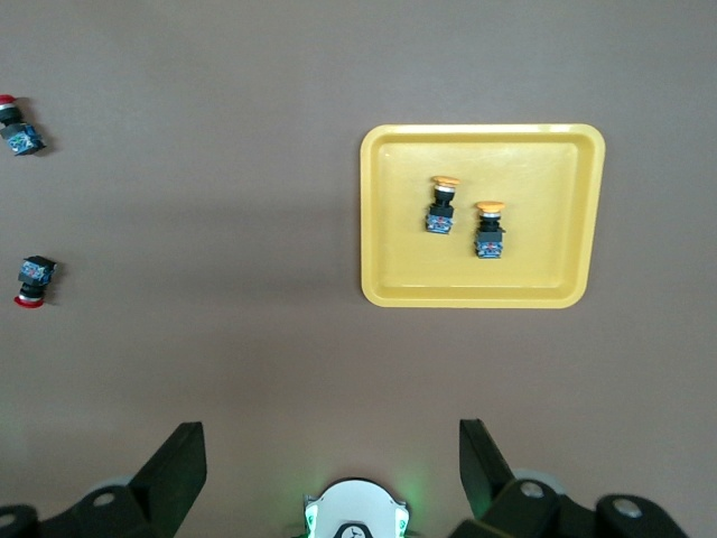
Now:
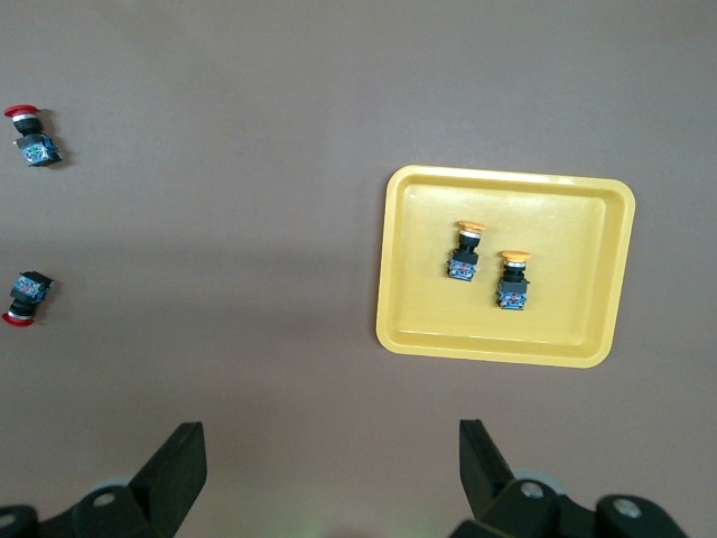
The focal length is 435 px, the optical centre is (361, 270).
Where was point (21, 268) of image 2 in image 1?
[24, 253]
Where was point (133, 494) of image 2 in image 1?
on the gripper
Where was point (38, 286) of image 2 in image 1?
[43, 269]
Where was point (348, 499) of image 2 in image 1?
[351, 441]
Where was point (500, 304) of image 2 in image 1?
[478, 253]
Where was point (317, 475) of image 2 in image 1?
[320, 422]
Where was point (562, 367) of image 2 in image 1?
[542, 308]
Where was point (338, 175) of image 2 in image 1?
[314, 140]
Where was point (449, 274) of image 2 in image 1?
[427, 228]
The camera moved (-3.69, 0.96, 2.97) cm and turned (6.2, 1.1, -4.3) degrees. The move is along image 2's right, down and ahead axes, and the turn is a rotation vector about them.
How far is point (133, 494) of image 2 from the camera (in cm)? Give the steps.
Same point in image 1: it moves with the camera, so can't triangulate
Depth by eye ≈ 11.1 cm
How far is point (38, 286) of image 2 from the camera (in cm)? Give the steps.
Same point in image 1: (43, 269)
Lens distortion: small
Corrected for the turn = (43, 269) rotated by (-6.2, -1.1, 4.3) degrees = (28, 292)
Disparity in x = 28 − 38 = -10 px
Pixels from centre = 28 − 361 = -333 px
Depth = (focal length × move right − pixels from centre × move ahead) / disparity = (435 × (-3.69) − (-333) × 2.97) / (-10) = (-1605.15 − (-989.01)) / (-10) = -616.14 / (-10) = 61.6 cm
